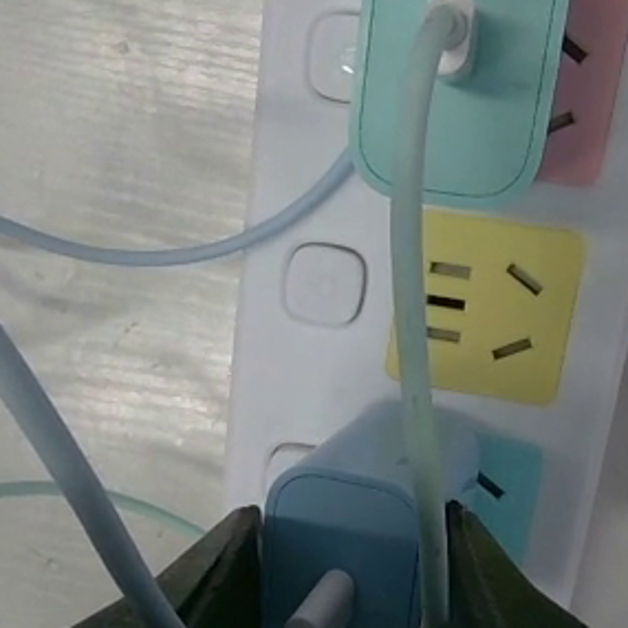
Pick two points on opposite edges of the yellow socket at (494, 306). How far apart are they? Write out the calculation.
Real span: about 3.4 cm
Edges: (481, 395), (507, 221)
Span in pixels = sqrt((507 - 481)^2 + (395 - 221)^2) = 176 px
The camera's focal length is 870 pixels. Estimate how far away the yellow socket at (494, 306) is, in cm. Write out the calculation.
Distance = focal length * real span / span in pixels = 870 * 3.4 / 176 = 16.8 cm
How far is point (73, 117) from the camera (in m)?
0.197
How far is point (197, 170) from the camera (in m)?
0.196
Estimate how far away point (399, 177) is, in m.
0.122
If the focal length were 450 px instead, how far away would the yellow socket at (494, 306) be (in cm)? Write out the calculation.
Distance = focal length * real span / span in pixels = 450 * 3.4 / 176 = 8.7 cm
